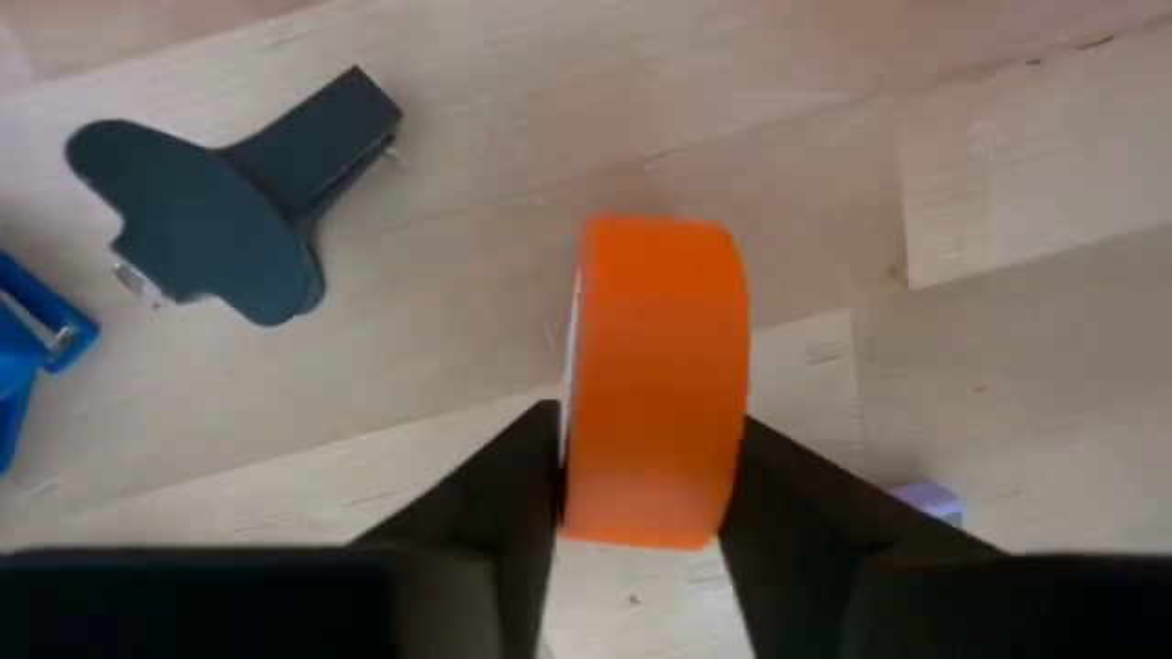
<question>Wider than 5 cm? I mean the orange tape roll.</question>
<answer>no</answer>
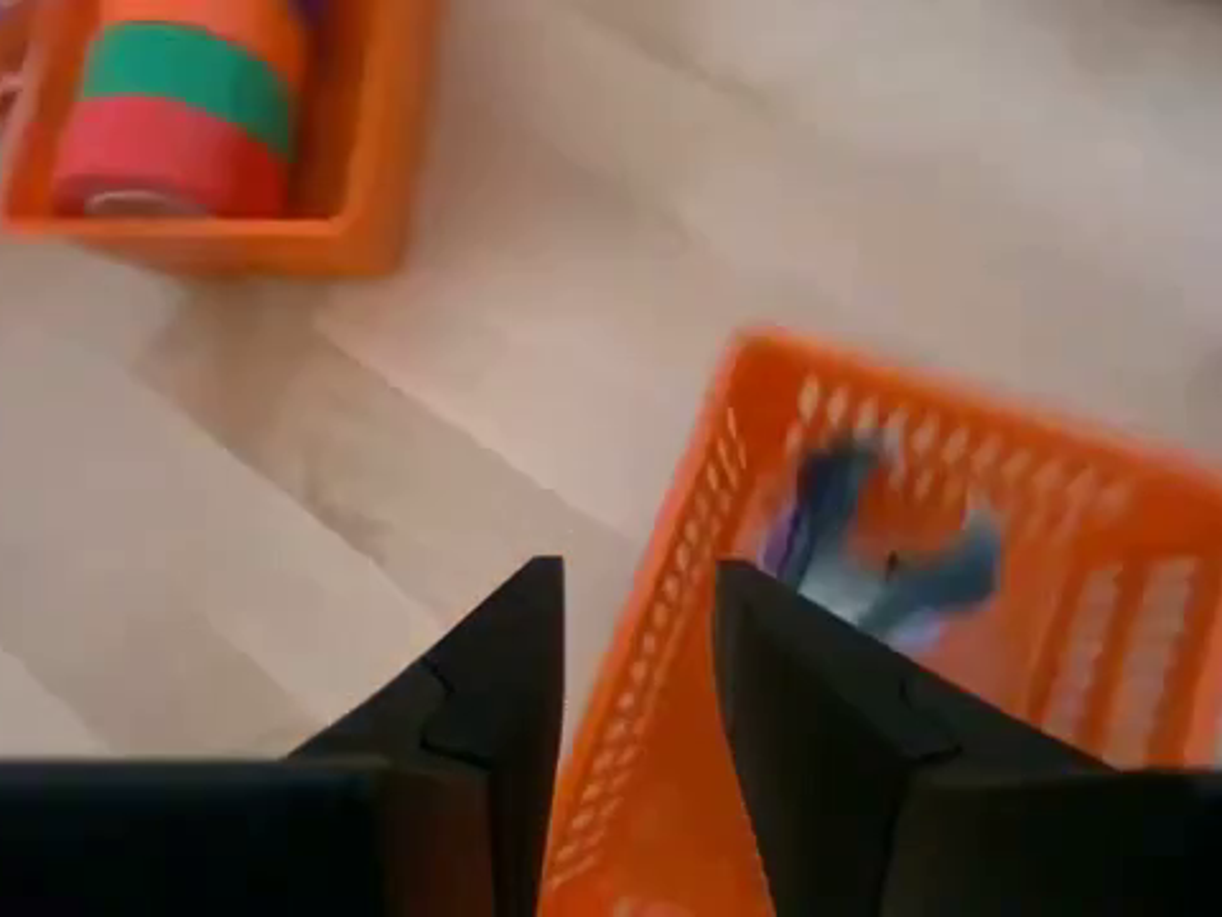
<question>Wider than 2 cm? I mean the tape at <156, 161>.</question>
<answer>yes</answer>
